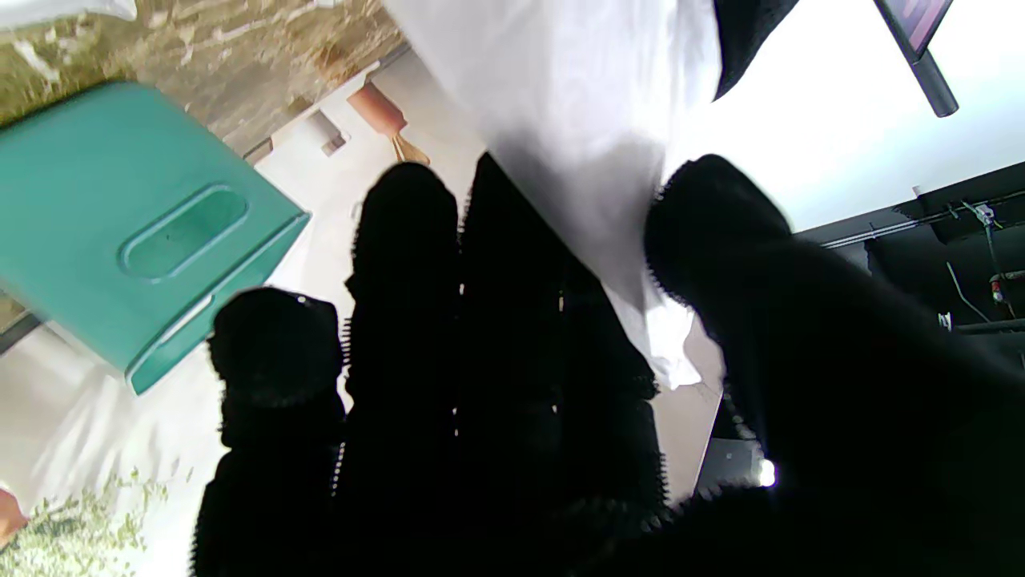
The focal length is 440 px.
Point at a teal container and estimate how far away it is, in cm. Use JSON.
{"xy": [147, 225], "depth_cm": 25.9}
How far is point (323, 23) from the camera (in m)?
0.425
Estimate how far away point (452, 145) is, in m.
0.853
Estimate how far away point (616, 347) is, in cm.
10.2
